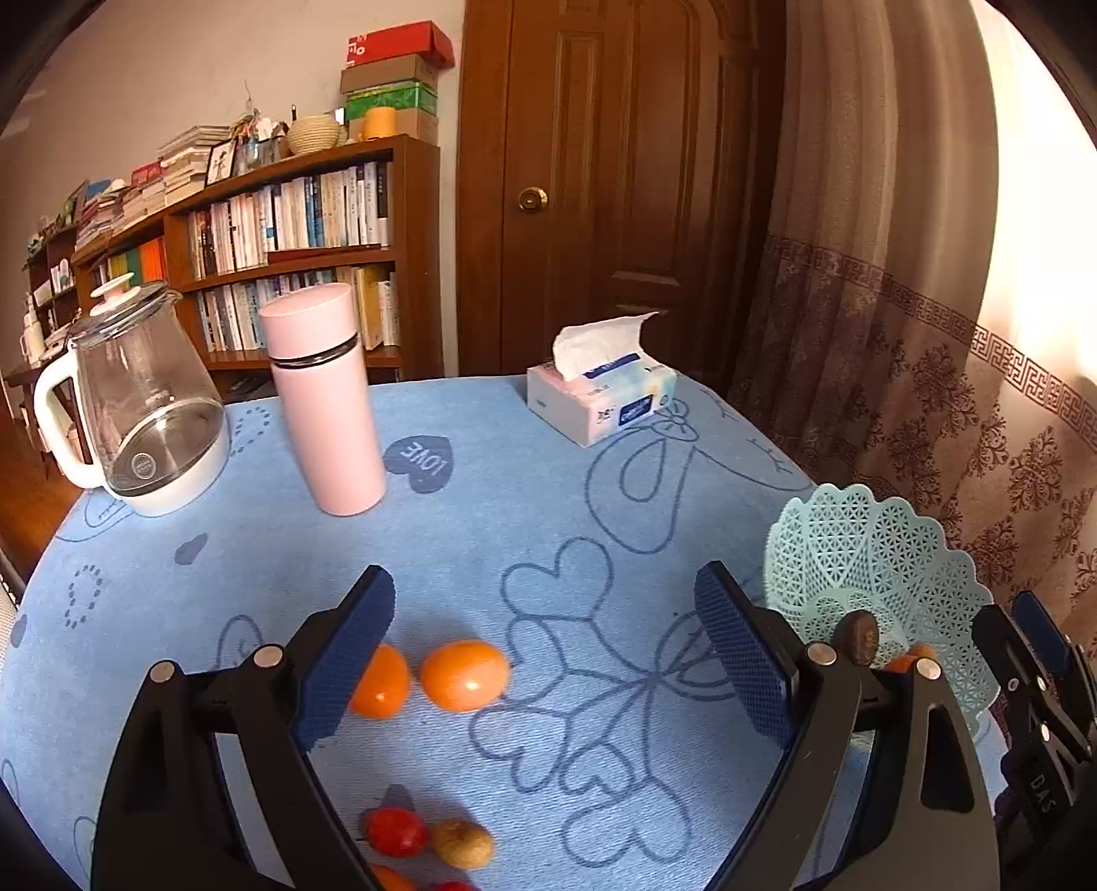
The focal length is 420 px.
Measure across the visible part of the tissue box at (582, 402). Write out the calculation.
Real span ≈ 14.9 cm
Opposite edges: (529, 407), (673, 394)
Apparent span = √((673 - 529)² + (407 - 394)²) = 145 px
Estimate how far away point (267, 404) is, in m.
0.401
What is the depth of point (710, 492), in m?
0.332
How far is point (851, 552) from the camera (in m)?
0.255
